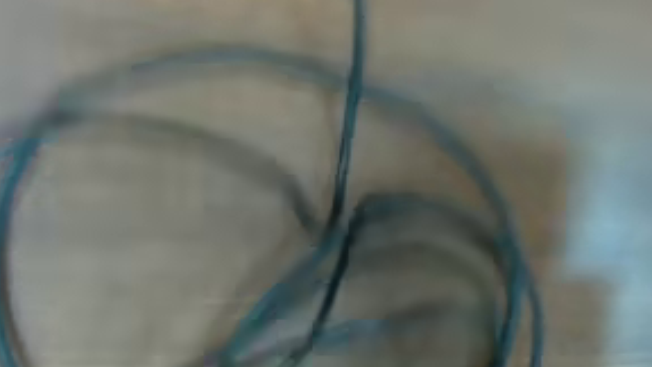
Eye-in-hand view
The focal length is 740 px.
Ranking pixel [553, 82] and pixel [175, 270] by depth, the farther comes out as pixel [553, 82].
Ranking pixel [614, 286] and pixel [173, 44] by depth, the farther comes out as pixel [614, 286].
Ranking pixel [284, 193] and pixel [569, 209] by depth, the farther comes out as pixel [569, 209].
